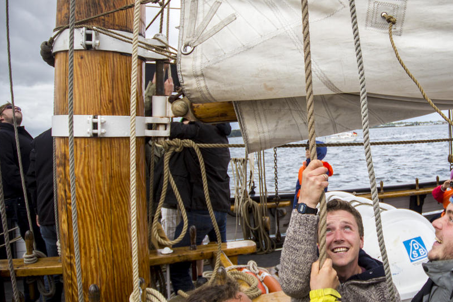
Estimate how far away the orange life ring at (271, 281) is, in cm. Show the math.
Edges: (263, 269), (276, 292)
Actual size ≈ 14.9 cm
Apparent size = sqrt((276 - 263)^2 + (292 - 269)^2) = 26 px
Focal length ≈ 410 px
Distance = focal length * actual size / apparent size = 410 * 14.9 / 26 = 235.0 cm
